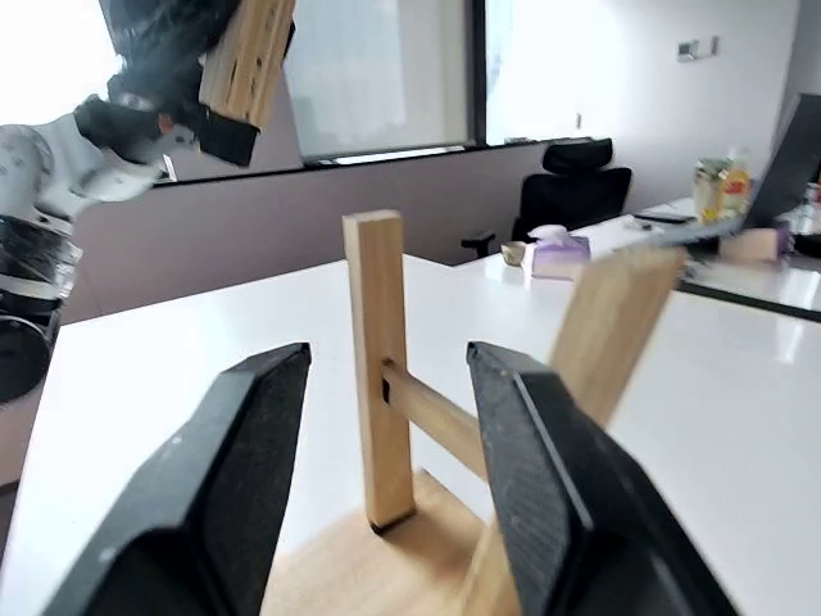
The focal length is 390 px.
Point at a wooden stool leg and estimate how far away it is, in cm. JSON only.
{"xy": [372, 234], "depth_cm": 22.9}
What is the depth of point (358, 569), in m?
0.24
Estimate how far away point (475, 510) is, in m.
0.30
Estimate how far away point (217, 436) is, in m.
0.06
